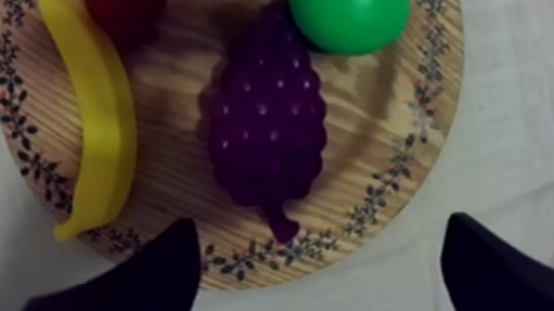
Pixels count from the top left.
> If the image is cropped to the columns between its left edge and the banana's center, is the grapes at pixel 268,116's center inside the crop?
no
> Would pulling the banana to the left bring it closer to the centre of the photo?
no
